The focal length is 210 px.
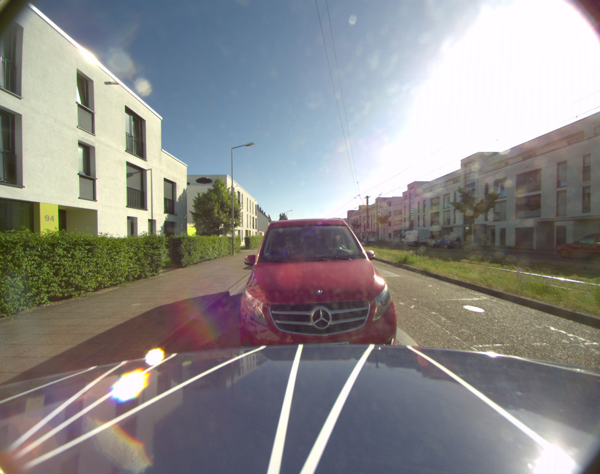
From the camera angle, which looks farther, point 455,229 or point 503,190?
point 455,229

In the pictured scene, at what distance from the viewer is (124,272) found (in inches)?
248

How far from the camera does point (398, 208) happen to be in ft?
185

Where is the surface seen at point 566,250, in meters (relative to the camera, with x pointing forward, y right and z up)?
(14.05, 17.67, -0.76)

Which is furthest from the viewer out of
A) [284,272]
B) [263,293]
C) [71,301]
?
[71,301]

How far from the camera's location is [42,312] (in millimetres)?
4468

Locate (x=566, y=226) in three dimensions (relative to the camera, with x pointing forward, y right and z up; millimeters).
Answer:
(19943, 25131, 1175)

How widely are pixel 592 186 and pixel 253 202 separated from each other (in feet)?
137

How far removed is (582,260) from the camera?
551 inches

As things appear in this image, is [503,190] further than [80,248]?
Yes

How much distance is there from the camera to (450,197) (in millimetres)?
35548

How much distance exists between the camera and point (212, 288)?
258 inches

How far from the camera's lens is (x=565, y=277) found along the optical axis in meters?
8.05

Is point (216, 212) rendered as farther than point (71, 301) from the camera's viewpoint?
Yes

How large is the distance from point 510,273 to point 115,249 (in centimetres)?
1421

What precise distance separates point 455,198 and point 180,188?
38.7 metres

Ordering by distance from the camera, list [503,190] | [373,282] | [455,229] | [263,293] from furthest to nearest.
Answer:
[455,229] → [503,190] → [373,282] → [263,293]

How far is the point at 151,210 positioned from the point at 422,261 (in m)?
15.0

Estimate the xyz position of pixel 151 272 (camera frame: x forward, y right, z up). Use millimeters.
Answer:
(7429, -5269, -1163)

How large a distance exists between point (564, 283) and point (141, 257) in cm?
1404

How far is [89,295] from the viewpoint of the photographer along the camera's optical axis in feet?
18.2

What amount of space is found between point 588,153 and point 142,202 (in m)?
35.3

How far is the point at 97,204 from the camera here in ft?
30.5
